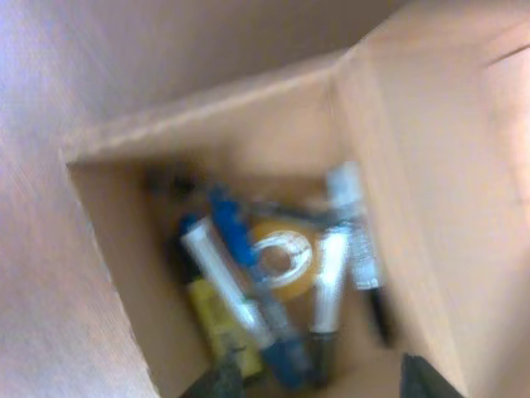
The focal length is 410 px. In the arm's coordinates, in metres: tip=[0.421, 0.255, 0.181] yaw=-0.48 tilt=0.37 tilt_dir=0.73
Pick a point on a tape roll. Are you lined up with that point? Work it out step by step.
Tape roll: pixel (286, 250)
Where the gripper would land: (287, 252)
Offset right in the image ≈ -0.001 m
Offset up in the image ≈ 0.002 m
Image right, in the arm's axes = (cos(yaw), sin(yaw)) = (cos(-0.48), sin(-0.48)) = (0.887, -0.462)
Image up, in the arm's axes = (-sin(yaw), cos(yaw)) = (0.462, 0.887)
Move = offset right × image right + offset up × image up = -0.001 × (0.887, -0.462) + 0.002 × (0.462, 0.887) = (0.000, 0.002) m
Target = tip + move = (0.421, 0.255) + (0.000, 0.002) = (0.421, 0.257) m
Distance to move = √(0.000² + 0.002²) = 0.002 m
Lined up (within 0.02 m)? 0.002 < 0.02, so yes
